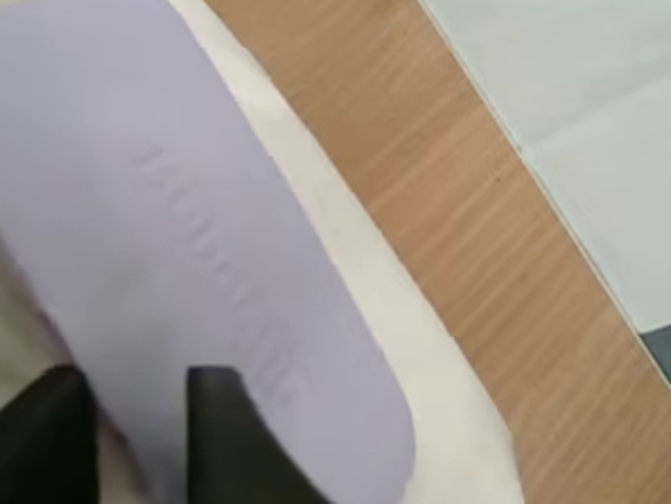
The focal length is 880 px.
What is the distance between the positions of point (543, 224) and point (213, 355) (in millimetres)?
194

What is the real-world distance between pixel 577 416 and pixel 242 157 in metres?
0.183

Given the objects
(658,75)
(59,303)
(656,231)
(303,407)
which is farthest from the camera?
(656,231)

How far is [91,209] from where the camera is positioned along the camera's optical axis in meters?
0.126

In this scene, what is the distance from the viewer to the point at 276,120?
179mm

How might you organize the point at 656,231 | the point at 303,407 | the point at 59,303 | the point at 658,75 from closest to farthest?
the point at 59,303, the point at 303,407, the point at 658,75, the point at 656,231

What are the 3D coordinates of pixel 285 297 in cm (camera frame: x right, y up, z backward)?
(-0.9, -0.8, -15.2)

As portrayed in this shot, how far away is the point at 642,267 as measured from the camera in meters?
0.309

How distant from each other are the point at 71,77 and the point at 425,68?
0.593 ft

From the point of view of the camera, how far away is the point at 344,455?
15.2 centimetres

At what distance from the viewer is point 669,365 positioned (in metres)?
0.320

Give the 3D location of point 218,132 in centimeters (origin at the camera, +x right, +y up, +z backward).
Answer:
(-2.1, 2.1, -15.0)

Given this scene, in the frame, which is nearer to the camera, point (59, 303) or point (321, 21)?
point (59, 303)

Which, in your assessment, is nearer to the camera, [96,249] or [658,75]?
[96,249]

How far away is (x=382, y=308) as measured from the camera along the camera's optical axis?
18.3cm

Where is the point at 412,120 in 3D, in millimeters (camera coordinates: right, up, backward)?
(24, 43, -286)

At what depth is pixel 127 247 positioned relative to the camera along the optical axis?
12.9 cm

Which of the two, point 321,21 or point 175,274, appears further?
point 321,21

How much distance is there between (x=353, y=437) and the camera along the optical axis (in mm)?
154

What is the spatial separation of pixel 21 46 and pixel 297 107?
0.143 metres

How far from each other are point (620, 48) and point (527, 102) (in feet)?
0.116

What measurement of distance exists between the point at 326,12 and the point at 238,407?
0.645 ft

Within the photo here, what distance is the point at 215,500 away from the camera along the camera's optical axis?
78 mm
